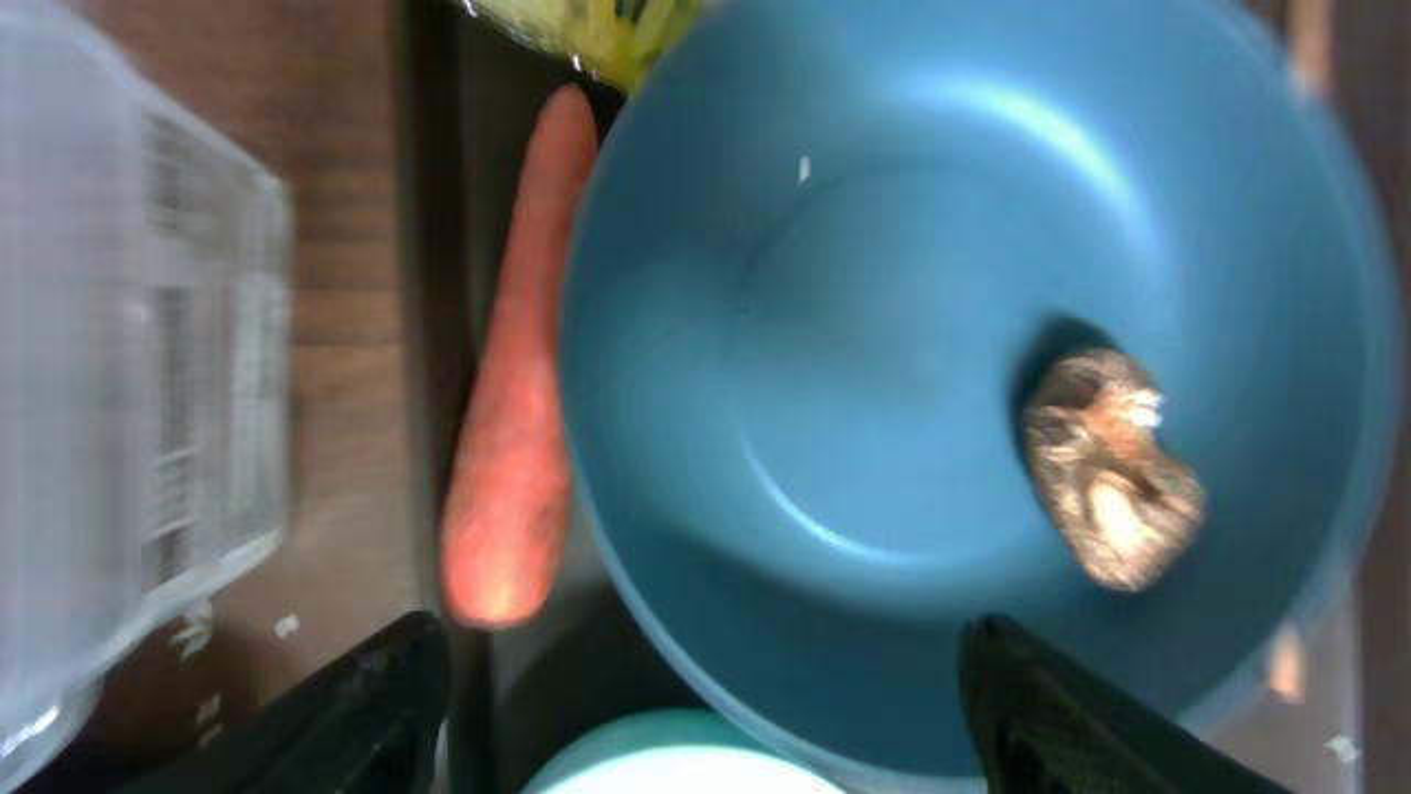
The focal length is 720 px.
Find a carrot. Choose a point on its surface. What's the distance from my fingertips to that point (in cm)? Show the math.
Where the fingertips would meet: pixel (703, 651), depth ≈ 9.5 cm
Carrot: pixel (512, 481), depth ≈ 16.9 cm
Forward = object depth − fingertip depth = 16.9 − 9.5 = 7.4 cm
Right of the fingertips ≈ -4.6 cm
Down from the fingertips ≈ -1.4 cm
Distance = √(forward² + right² + down²) = √(7.4² + (-4.6)² + (-1.4)²) = 8.8 cm
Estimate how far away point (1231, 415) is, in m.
0.198
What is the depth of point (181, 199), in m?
0.135
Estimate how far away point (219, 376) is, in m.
0.149
